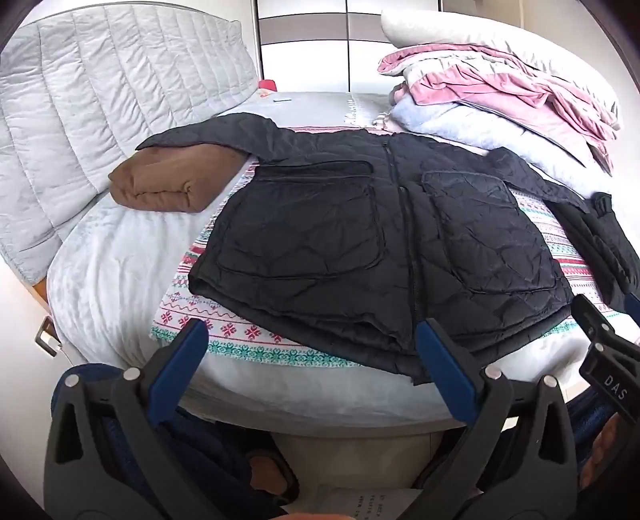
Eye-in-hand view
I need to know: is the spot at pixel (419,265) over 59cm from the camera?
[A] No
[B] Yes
A
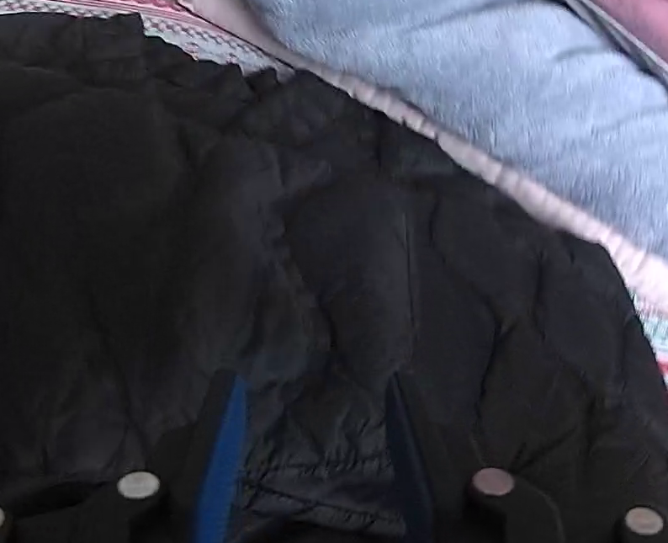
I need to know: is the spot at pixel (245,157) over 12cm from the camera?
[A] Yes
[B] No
A
